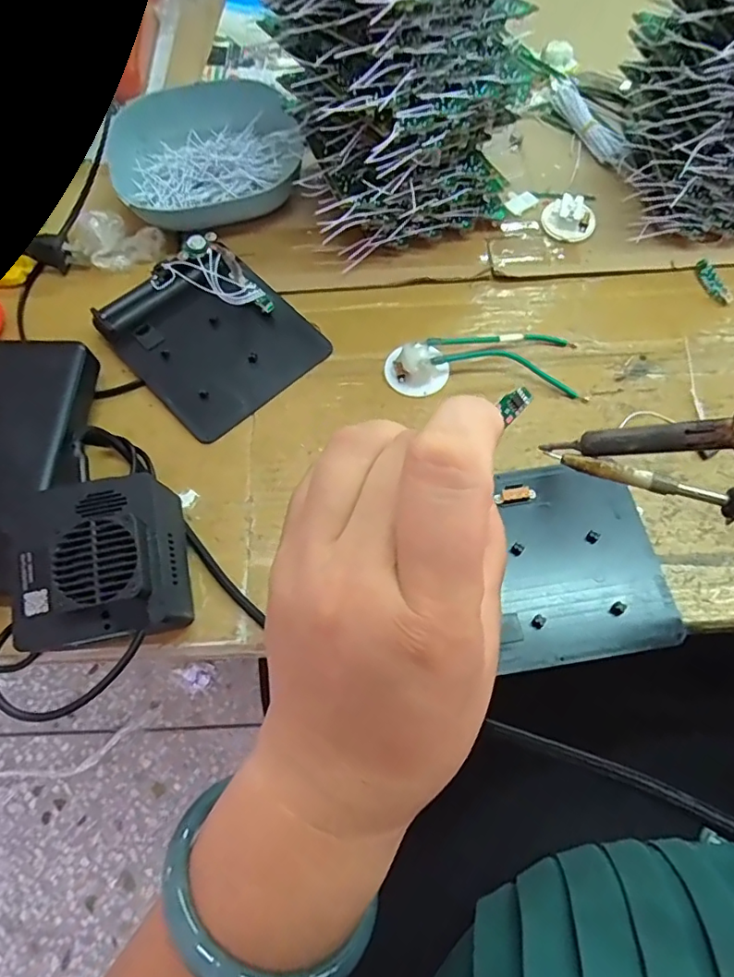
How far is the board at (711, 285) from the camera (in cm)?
39.3
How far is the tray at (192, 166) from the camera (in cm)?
42.4
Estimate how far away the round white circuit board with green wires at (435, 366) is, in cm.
35.5
